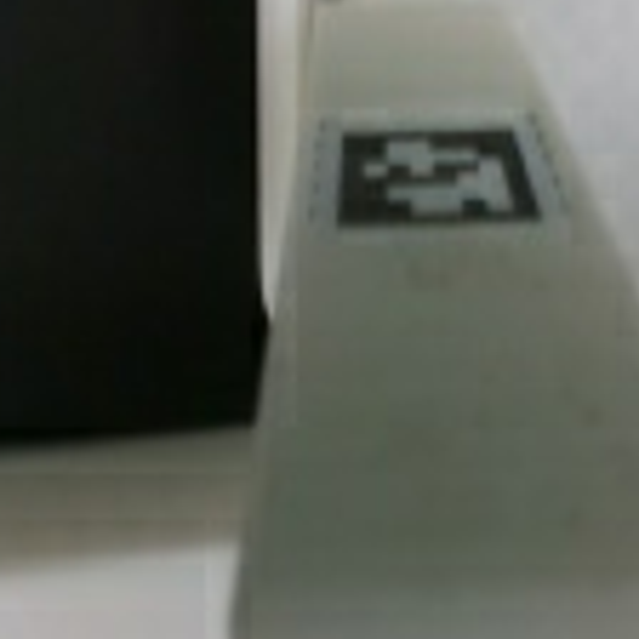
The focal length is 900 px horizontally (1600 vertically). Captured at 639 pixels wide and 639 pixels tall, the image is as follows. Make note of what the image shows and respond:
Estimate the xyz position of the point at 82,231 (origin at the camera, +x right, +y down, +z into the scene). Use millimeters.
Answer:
(-49, -10, 194)

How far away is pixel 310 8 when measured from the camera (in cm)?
18.1

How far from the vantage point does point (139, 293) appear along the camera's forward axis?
19.5cm

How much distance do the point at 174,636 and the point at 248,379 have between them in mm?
36

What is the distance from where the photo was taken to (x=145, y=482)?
191mm

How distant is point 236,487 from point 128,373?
31mm

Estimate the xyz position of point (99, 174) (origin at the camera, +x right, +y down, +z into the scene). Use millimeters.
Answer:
(-45, -17, 191)

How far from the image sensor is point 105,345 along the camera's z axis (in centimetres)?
19.8

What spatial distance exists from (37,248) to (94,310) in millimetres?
13

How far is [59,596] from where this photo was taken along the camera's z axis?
7.03 inches

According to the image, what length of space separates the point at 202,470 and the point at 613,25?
0.322 ft

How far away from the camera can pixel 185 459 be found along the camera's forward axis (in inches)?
7.65

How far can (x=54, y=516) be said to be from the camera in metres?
0.19

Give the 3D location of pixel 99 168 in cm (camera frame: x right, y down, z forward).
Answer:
(-4.5, -1.8, 19.1)

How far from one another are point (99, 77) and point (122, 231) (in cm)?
1.8

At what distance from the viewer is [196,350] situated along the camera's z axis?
19.7 cm

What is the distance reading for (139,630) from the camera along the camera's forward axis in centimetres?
17.9

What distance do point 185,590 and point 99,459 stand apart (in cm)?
3.3
